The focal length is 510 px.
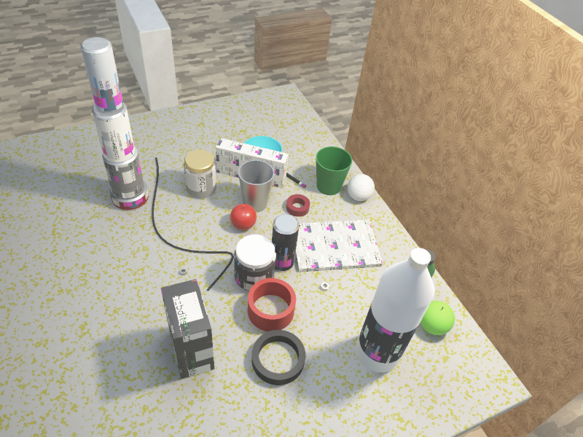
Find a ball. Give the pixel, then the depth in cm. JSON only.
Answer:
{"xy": [361, 187], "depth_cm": 121.3}

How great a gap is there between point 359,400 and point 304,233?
15.44 inches

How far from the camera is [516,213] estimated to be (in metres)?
1.214

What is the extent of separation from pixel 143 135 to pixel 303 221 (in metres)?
0.508

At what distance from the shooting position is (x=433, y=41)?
1319 millimetres

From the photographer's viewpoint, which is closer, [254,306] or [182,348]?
[182,348]

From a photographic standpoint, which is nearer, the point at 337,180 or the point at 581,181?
the point at 581,181

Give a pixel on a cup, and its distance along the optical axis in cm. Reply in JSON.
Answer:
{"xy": [333, 162], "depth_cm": 127.0}

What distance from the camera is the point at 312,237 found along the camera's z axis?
115.7 centimetres

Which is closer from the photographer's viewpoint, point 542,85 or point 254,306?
point 254,306

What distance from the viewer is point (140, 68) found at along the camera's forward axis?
7.963ft

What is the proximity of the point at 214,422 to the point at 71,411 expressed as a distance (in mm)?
248

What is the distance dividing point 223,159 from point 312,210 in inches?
9.99

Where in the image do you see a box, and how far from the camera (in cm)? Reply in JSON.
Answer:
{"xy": [243, 153], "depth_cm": 121.7}

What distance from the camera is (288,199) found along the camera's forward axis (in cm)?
122.0

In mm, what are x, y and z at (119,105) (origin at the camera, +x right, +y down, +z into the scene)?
(-338, -222, 993)

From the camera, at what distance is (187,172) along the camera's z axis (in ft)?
3.827

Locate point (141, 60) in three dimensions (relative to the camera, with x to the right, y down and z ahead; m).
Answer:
(-0.694, -0.731, 2.334)

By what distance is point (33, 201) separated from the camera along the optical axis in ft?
3.860

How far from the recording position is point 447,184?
4.674 ft

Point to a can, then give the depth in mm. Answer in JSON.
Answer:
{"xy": [114, 134], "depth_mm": 1016}
